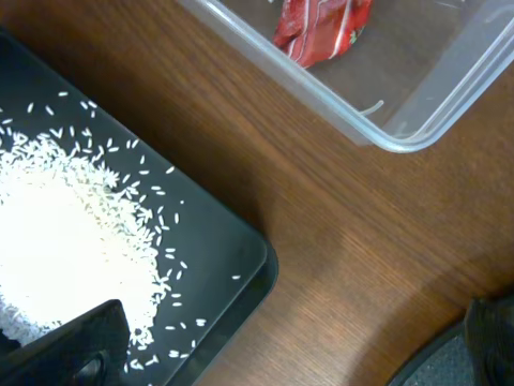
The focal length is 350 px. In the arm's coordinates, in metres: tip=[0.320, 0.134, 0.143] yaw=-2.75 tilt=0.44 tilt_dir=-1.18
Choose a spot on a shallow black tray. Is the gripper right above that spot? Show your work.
Shallow black tray: pixel (3, 78)
Where the gripper would land: (297, 237)
Gap right in the image ≈ -0.202 m
Gap up in the image ≈ 0.107 m
Image right, in the arm's axes = (cos(yaw), sin(yaw)) = (cos(-2.75), sin(-2.75)) = (-0.924, -0.382)
Image up, in the arm's axes = (-sin(yaw), cos(yaw)) = (0.382, -0.924)
Move = gap right · image right + gap up · image up = -0.202 · (-0.924, -0.382) + 0.107 · (0.382, -0.924) = (0.228, -0.022) m
New position = tip + move = (0.320, 0.134) + (0.228, -0.022) = (0.548, 0.112) m
Length of the move = √(0.228² + (-0.022)²) = 0.229 m
Lined up (within 0.02 m)? 0.229 ≥ 0.02, so no
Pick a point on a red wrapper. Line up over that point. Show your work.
Red wrapper: pixel (322, 25)
Where the gripper would land: (297, 237)
Gap right in the image ≈ 0.014 m
Gap up in the image ≈ 0.137 m
Image right, in the arm's axes = (cos(yaw), sin(yaw)) = (cos(-2.75), sin(-2.75)) = (-0.924, -0.382)
Image up, in the arm's axes = (-sin(yaw), cos(yaw)) = (0.382, -0.924)
Move = gap right · image right + gap up · image up = 0.014 · (-0.924, -0.382) + 0.137 · (0.382, -0.924) = (0.039, -0.132) m
New position = tip + move = (0.320, 0.134) + (0.039, -0.132) = (0.359, 0.002) m
Length of the move = √(0.039² + (-0.132)²) = 0.138 m
Lined up already (within 0.02 m)? 0.138 ≥ 0.02, so no
